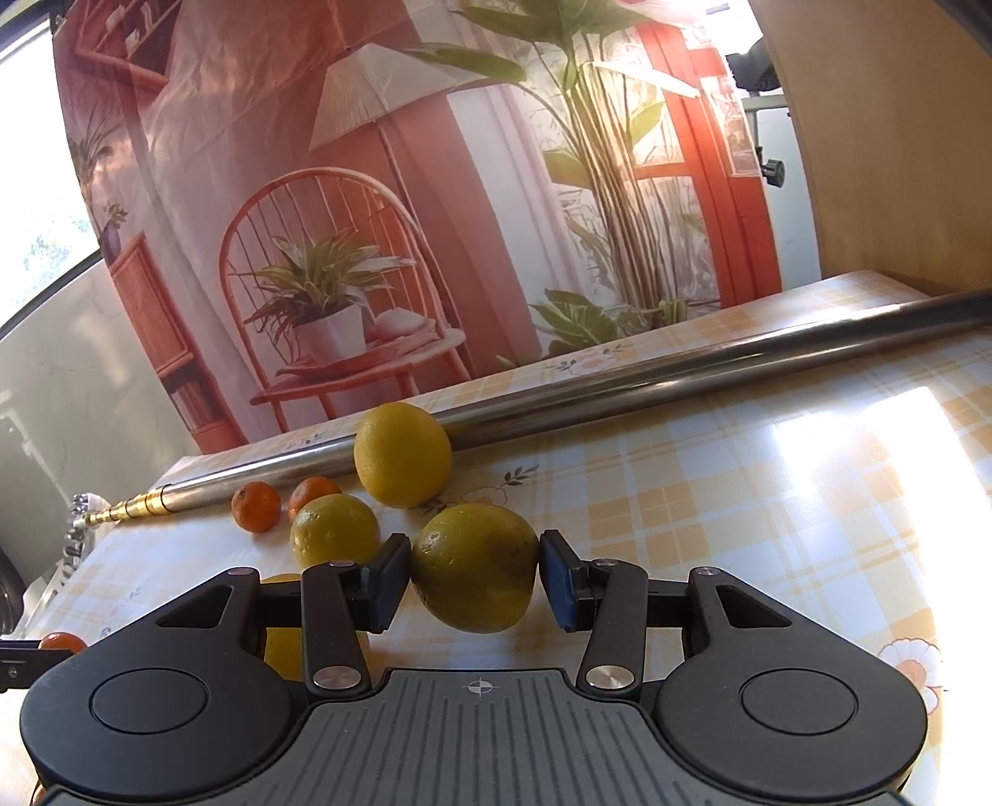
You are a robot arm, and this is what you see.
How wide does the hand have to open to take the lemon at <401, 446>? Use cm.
5.4 centimetres
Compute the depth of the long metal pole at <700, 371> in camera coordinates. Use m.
0.242 metres
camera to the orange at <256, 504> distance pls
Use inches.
11.7 inches
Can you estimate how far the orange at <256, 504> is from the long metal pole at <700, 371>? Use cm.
30.0 centimetres
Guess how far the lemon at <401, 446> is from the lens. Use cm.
24.4 centimetres
